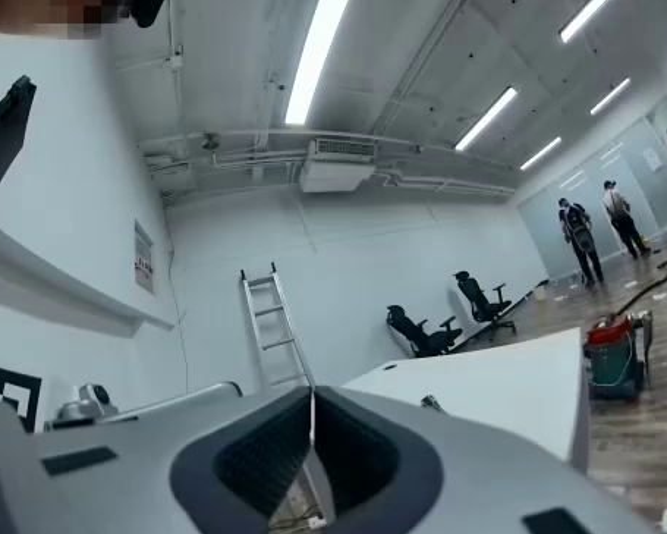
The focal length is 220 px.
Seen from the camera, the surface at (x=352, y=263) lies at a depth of 3.00 metres.
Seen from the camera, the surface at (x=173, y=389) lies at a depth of 1.43 metres.
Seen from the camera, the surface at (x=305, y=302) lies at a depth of 2.55 metres.
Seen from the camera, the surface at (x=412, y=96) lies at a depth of 2.73 metres.
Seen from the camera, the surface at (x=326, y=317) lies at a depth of 2.57 metres.
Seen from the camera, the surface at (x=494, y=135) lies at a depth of 3.93 metres.
